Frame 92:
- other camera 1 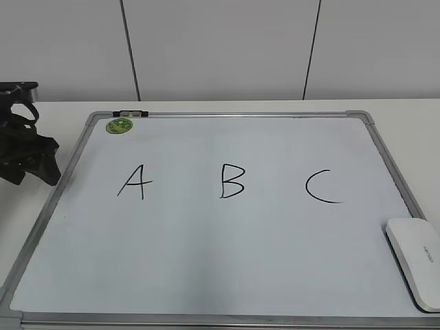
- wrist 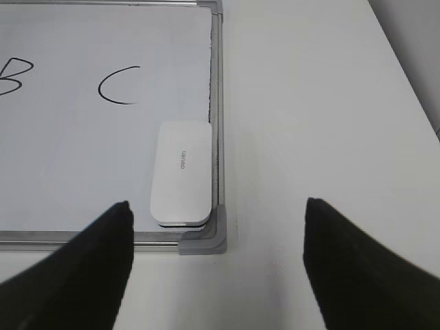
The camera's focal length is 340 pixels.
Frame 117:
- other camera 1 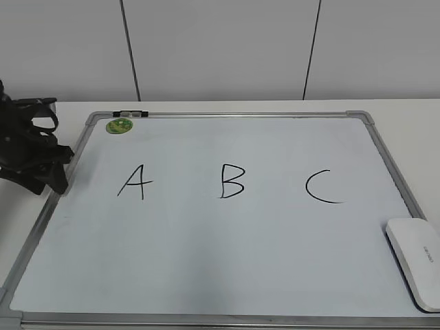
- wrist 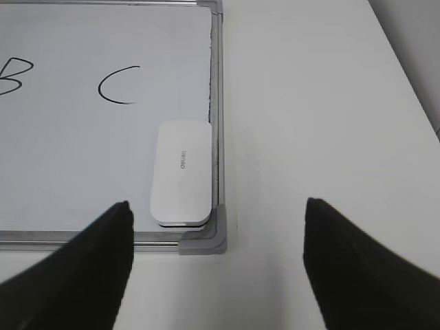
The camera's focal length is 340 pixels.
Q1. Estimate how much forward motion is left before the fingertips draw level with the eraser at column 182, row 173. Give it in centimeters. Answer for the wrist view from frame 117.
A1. 21.4 cm.

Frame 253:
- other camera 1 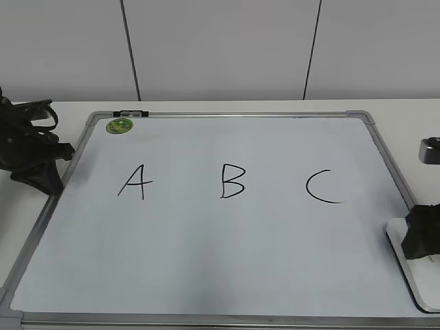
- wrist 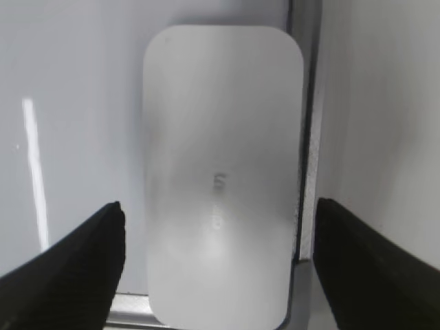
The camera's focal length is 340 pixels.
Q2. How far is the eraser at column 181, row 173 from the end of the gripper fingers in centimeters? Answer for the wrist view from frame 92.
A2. 23.9 cm.

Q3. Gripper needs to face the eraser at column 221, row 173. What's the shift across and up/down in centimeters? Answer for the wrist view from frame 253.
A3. Right by 0.2 cm / up by 0.7 cm.

